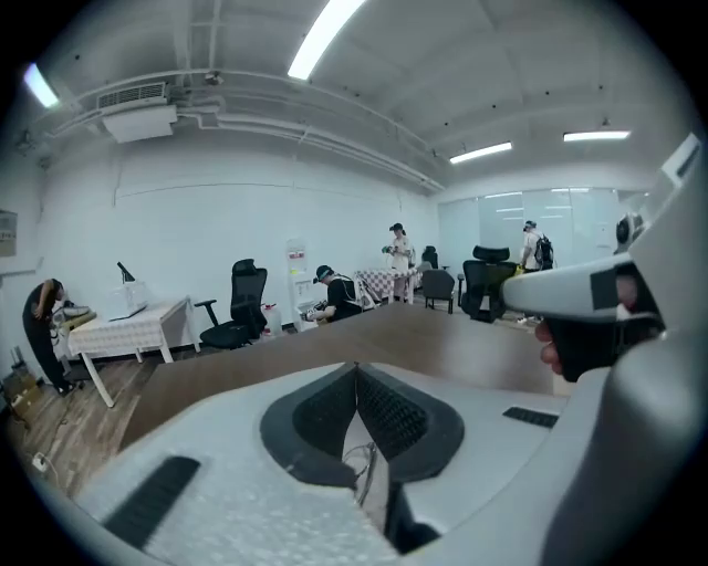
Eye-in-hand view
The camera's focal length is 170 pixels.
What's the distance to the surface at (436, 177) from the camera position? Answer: ~12.8 ft
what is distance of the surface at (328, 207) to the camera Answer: ~8.5 ft
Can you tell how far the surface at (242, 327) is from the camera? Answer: ~4.7 ft
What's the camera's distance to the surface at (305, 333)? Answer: ~2.2 ft
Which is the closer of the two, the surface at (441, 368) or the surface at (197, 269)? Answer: The surface at (441, 368)
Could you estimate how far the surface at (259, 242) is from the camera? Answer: ~6.7 ft
